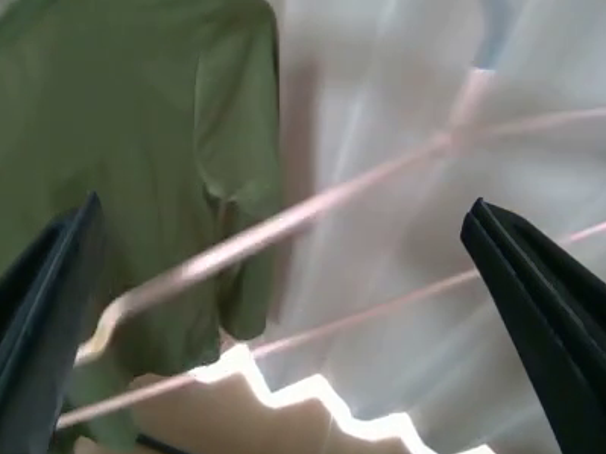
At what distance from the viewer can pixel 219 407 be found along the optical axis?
1.03 meters

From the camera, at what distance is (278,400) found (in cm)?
107.0

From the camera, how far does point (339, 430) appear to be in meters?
1.07

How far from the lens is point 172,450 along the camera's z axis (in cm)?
97.9

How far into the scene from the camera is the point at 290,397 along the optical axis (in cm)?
107.8

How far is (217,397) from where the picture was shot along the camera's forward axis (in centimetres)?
104.2
